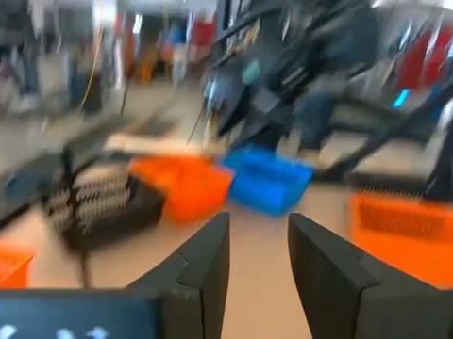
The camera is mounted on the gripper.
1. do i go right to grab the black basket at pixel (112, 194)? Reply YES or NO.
NO
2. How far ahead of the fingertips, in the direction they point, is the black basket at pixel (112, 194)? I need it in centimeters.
34.6
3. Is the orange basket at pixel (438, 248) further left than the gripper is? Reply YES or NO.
NO
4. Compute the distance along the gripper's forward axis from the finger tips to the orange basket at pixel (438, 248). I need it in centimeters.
20.4
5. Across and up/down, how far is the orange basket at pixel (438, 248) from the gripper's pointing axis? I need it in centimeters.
22.9 to the right / 14.7 down
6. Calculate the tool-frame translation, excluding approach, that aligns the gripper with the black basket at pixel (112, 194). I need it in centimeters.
20.1 to the left / 14.2 down
